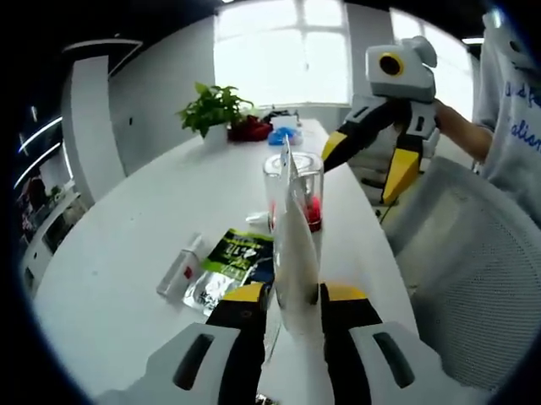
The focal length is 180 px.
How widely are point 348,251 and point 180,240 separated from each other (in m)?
0.300

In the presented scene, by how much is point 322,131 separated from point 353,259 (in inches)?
38.22

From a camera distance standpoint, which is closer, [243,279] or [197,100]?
[243,279]

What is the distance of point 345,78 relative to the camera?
1677 millimetres

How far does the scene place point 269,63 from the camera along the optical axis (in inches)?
62.63

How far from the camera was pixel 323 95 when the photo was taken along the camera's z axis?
6.029 ft

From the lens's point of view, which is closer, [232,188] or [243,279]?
[243,279]

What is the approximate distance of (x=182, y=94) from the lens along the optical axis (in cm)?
167.4

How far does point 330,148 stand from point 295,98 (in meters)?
2.116

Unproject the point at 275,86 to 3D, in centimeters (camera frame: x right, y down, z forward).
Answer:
(-14.5, -144.6, 177.0)

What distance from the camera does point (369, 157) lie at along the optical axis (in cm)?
125.6

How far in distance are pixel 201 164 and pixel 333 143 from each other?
0.645 m

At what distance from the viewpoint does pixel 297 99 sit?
1871 millimetres

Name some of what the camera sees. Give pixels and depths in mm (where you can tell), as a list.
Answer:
- white tube (296, 245)
- small bottle (179, 268): 208 mm
- white table (127, 253)

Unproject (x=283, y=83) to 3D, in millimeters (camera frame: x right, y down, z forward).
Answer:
(-54, -1480, 1745)

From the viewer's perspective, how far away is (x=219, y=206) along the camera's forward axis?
382 millimetres

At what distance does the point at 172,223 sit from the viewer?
0.339 m
